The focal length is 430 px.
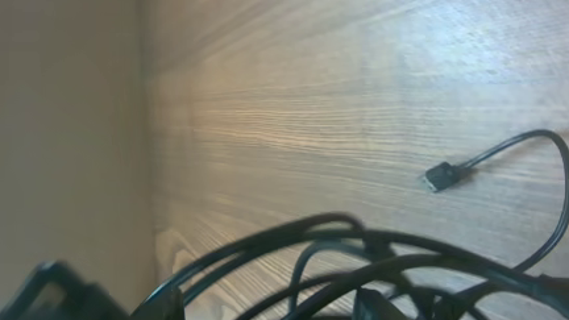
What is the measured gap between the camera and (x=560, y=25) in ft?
0.673

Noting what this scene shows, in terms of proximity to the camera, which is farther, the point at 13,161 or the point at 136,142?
the point at 136,142

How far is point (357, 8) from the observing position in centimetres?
31.7

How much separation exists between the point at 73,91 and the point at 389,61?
648 millimetres

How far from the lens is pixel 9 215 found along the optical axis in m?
0.731

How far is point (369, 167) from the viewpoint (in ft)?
1.065

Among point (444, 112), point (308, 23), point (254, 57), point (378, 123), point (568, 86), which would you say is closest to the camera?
point (568, 86)

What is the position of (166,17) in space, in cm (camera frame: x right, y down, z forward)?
(-19.0, -22.9, 67.8)

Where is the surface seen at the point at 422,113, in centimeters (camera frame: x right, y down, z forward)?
(8.9, -3.0, 27.9)

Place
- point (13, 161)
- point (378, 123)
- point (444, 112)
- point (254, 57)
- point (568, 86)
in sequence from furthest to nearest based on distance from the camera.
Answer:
1. point (13, 161)
2. point (254, 57)
3. point (378, 123)
4. point (444, 112)
5. point (568, 86)

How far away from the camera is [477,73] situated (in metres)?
0.244

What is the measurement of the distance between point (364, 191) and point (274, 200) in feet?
0.451

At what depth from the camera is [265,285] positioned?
482 mm

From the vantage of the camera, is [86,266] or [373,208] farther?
[86,266]

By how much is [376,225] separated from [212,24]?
1.119 ft

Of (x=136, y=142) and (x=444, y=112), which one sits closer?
(x=444, y=112)

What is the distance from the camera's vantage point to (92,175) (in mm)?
789

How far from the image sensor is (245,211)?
506 mm

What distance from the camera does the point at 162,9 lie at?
687 mm

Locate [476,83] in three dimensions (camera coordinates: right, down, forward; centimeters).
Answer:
(10.9, -4.4, 24.5)

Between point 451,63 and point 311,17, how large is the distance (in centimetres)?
14.8

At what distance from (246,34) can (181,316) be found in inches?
16.08

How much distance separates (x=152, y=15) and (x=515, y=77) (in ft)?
2.153
